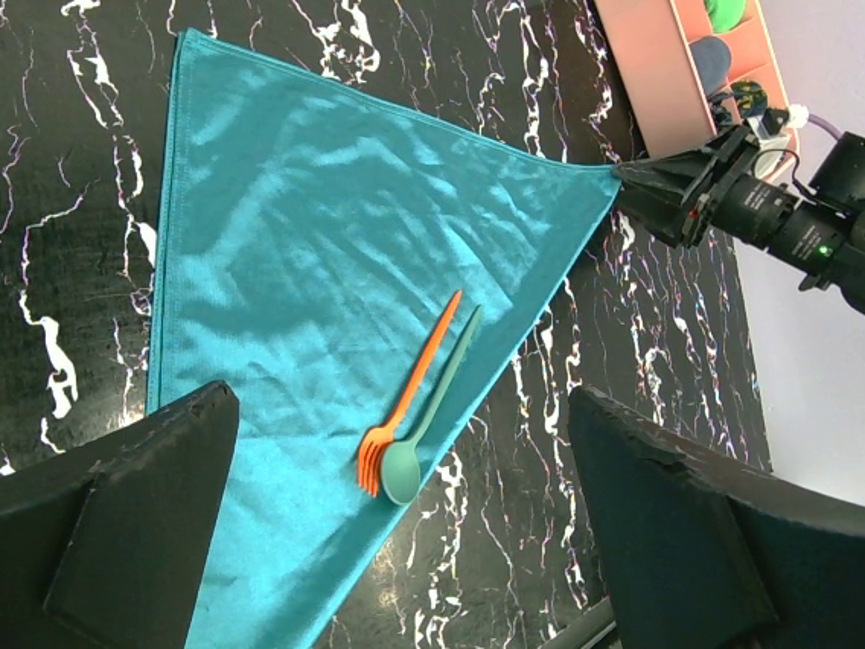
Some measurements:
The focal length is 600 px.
Distance from the fingertips to the teal spoon: 28.7 centimeters.
Relative to the end effector, the orange fork falls on the left.
The approach-axis offset between the TCP and the orange fork is 12.6 centimeters.
